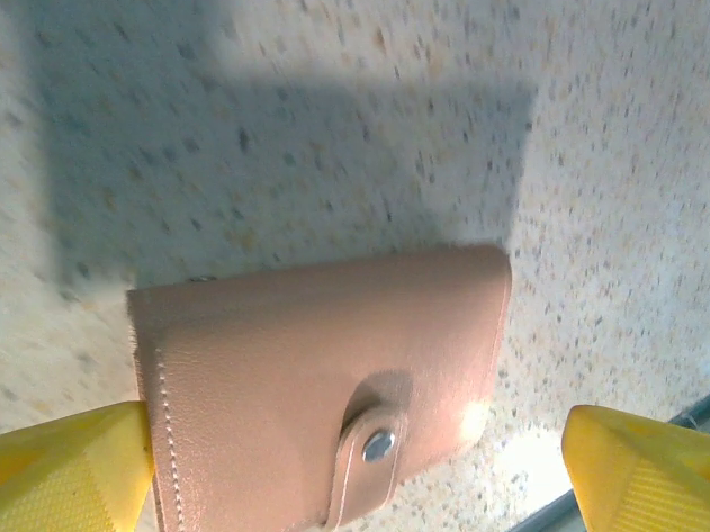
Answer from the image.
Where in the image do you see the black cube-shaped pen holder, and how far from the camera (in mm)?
No black cube-shaped pen holder in view, so I can't say.
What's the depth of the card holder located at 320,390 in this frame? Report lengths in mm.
Approximately 105 millimetres
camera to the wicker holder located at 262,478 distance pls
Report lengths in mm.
There isn't a wicker holder in this view.
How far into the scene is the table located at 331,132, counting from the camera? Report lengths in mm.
Approximately 117 millimetres
